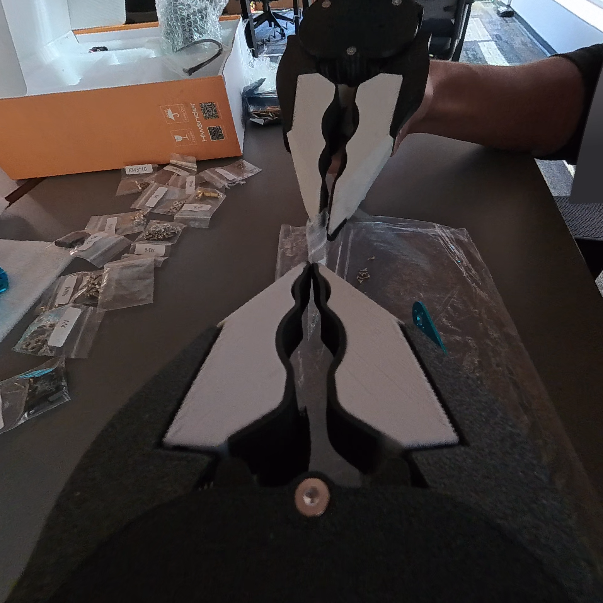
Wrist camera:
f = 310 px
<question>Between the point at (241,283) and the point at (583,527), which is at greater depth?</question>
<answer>The point at (241,283) lies farther out.</answer>
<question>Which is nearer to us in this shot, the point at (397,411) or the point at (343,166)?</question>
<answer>That's the point at (397,411).</answer>
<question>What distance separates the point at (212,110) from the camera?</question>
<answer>Somewhere near 34.8 centimetres.</answer>
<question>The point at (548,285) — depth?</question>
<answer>I'd say 23.3 centimetres.</answer>
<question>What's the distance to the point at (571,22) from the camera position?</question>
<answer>Estimated at 245.0 centimetres.</answer>
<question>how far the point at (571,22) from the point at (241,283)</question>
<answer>They're about 394.3 centimetres apart.</answer>
